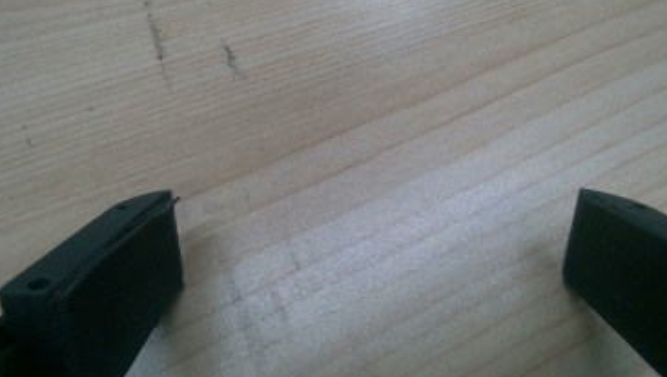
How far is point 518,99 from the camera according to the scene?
0.392 ft

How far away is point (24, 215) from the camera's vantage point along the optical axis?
104mm

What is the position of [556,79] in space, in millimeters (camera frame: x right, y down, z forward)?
(70, -34, 123)

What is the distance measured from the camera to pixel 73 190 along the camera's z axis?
10.7 centimetres

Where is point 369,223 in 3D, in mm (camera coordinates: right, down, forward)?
(9, 9, 103)

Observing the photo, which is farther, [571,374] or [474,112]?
[474,112]

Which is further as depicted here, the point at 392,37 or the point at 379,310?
the point at 392,37

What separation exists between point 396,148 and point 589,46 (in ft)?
0.251

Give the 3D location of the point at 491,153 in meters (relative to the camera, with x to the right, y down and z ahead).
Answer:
(0.044, -0.010, 0.111)

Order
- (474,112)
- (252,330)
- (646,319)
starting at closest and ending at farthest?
1. (646,319)
2. (252,330)
3. (474,112)

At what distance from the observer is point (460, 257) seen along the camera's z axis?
99mm

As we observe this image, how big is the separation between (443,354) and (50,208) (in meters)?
0.107

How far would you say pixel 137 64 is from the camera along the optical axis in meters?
0.126

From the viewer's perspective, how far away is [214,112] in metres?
0.118

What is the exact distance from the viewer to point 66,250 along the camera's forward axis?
63 millimetres

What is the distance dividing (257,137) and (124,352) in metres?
0.065

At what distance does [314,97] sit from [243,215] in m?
0.042

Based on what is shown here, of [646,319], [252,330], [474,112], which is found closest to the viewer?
[646,319]

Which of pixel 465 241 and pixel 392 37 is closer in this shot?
pixel 465 241

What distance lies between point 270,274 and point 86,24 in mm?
110

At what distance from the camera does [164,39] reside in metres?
0.130

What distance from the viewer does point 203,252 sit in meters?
0.100

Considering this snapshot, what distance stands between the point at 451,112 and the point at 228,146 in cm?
6.6
